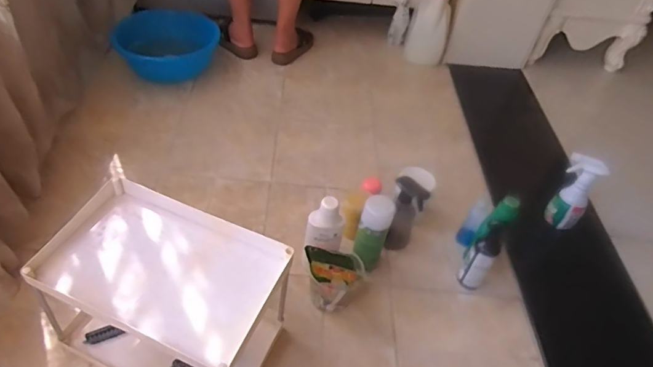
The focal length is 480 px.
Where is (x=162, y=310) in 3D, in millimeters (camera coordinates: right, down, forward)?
(-261, 201, 735)

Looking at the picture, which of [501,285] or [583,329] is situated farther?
[583,329]

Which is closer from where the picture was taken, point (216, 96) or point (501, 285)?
point (501, 285)

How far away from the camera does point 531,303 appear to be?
131.7 cm

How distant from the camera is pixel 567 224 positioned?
1.261 m

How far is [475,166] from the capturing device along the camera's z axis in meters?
1.383

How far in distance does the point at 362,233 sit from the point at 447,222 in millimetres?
287

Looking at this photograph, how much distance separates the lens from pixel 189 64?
5.280 ft

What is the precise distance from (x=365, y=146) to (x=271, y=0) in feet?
2.385

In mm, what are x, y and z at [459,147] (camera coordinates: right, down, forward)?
(384, -104, 1466)

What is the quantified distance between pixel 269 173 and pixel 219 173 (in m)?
0.137

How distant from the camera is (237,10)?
1.689 meters

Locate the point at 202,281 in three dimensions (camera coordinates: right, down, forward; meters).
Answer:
(-0.211, 0.166, 0.787)

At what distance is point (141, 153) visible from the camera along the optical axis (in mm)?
1310

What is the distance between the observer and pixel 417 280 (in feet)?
3.638

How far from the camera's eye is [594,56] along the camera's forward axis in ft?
6.642

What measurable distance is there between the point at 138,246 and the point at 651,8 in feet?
6.482

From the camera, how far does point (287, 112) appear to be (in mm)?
1540

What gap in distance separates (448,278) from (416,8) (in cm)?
119.0

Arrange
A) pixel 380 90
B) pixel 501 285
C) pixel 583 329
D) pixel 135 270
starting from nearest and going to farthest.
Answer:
pixel 135 270, pixel 501 285, pixel 583 329, pixel 380 90

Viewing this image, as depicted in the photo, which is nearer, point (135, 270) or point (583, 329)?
point (135, 270)

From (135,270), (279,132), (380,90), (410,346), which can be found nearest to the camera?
(135,270)

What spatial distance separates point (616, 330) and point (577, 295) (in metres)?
0.113
